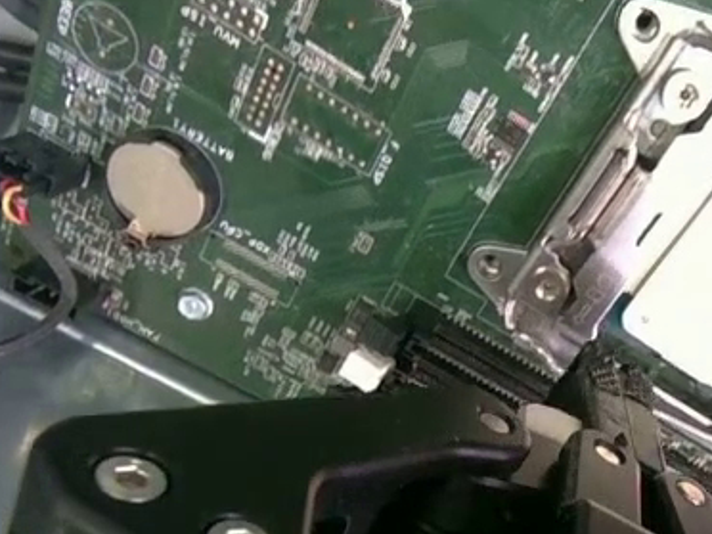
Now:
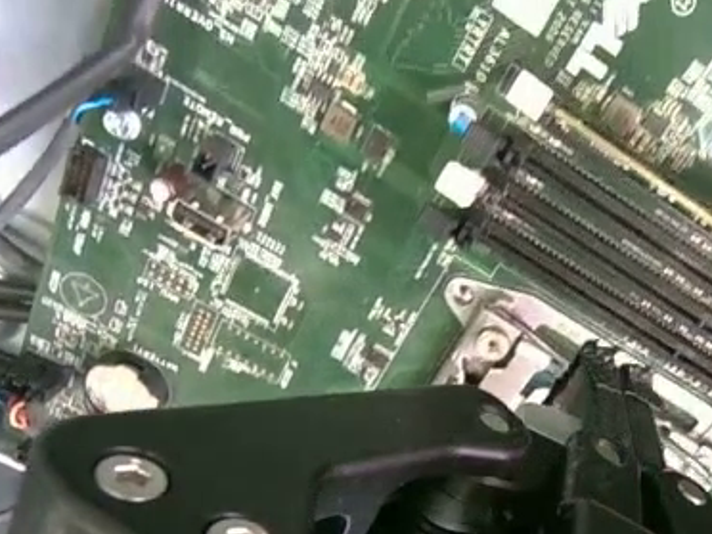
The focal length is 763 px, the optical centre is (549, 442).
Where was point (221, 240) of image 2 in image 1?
out of view
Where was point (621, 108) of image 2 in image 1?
out of view
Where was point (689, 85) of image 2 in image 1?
out of view
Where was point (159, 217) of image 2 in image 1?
out of view
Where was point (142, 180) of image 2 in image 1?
out of view
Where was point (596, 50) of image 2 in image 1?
out of view
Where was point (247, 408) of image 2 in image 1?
on the gripper
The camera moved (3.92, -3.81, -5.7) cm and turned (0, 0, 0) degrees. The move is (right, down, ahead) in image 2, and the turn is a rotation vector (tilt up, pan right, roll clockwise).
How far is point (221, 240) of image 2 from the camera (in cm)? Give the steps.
In image 1: out of view, so can't triangulate
Depth by eye ≈ 18.7 cm
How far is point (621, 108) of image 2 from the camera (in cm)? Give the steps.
In image 1: out of view, so can't triangulate
Depth by eye ≈ 16.8 cm
